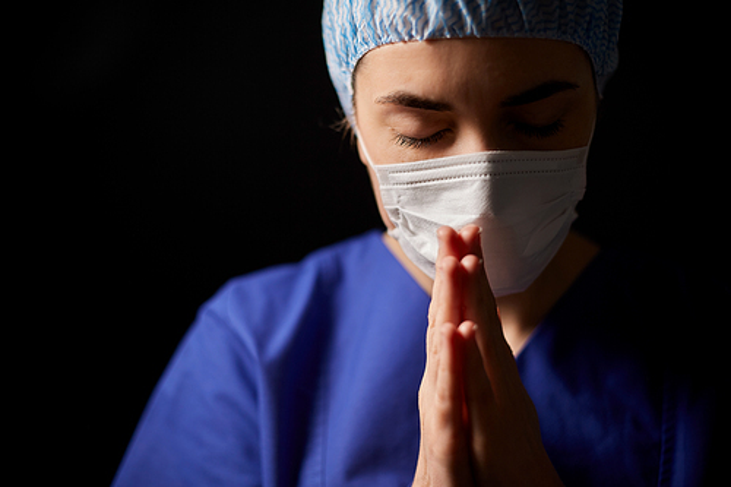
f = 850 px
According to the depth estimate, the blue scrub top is 23 inches from the camera.
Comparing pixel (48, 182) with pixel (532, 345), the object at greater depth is pixel (48, 182).
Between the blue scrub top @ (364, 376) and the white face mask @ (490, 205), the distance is 6 inches.
